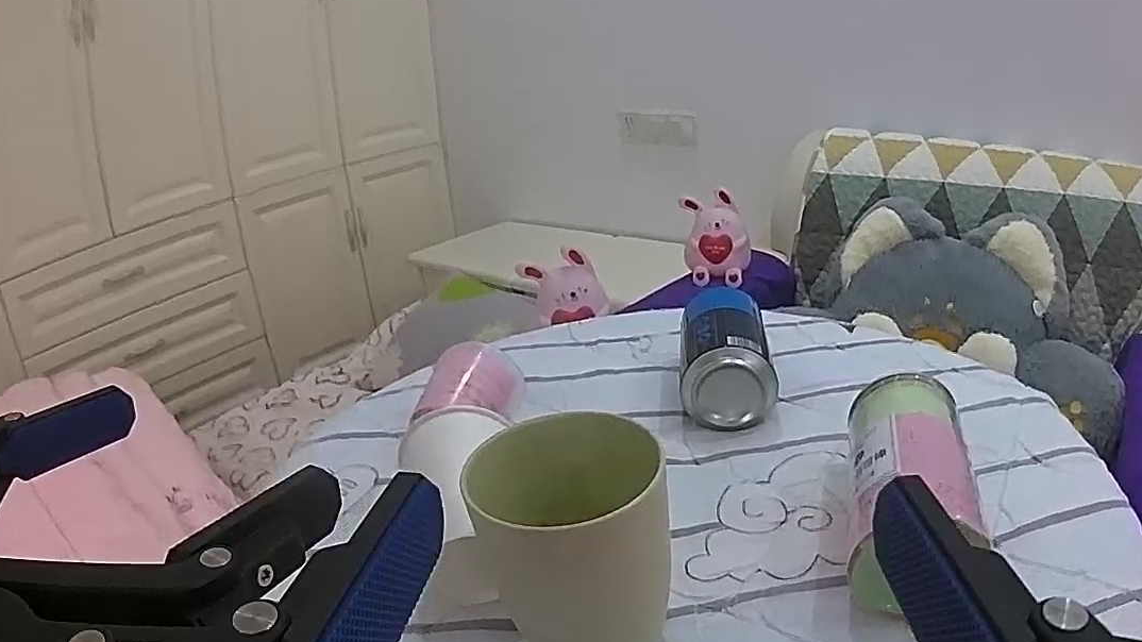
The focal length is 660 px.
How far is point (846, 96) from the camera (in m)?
1.270
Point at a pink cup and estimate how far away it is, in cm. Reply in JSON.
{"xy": [468, 378], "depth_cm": 41.5}
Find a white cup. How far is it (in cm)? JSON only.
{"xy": [563, 493], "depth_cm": 27.9}
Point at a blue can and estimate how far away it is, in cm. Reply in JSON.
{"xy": [728, 383], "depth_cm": 42.6}
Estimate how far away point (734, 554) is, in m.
0.324
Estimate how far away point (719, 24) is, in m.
1.391
